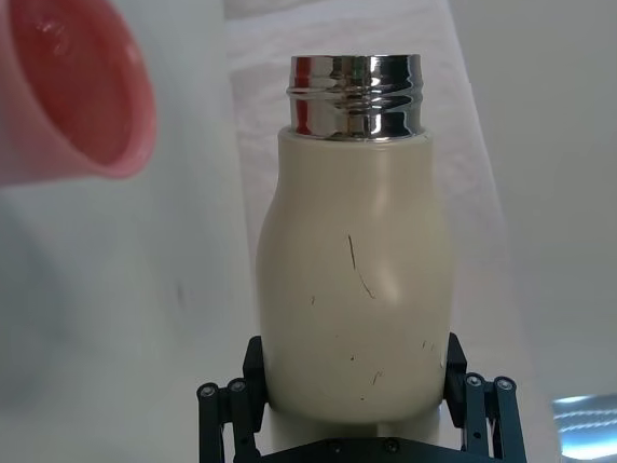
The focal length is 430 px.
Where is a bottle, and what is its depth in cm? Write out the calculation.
Position in the image: (356, 268)
Edges: (354, 56), (354, 425)
Span in pixels = 425 - 56 = 369 px
Real span: about 11.5 cm
Depth = focal length * real span / span in pixels = 430 * 11.5 / 369 = 13.4 cm
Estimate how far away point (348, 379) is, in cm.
13.4
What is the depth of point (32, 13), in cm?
13.4
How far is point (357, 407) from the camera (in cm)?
13.8
